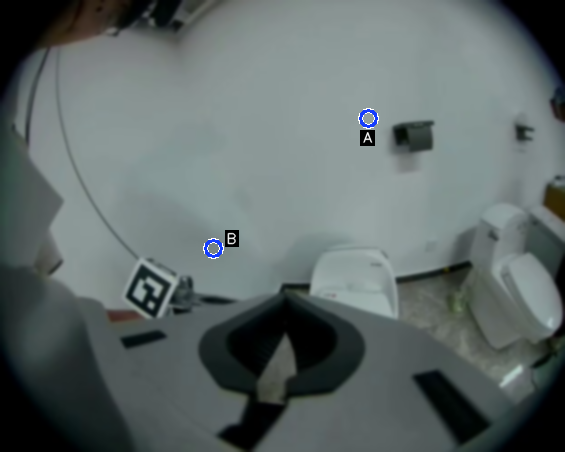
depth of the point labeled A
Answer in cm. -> About 48.7cm from the camera.
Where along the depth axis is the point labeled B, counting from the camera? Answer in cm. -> I'd say 72.6cm.
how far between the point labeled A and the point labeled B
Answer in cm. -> My estimate is 105.4cm.
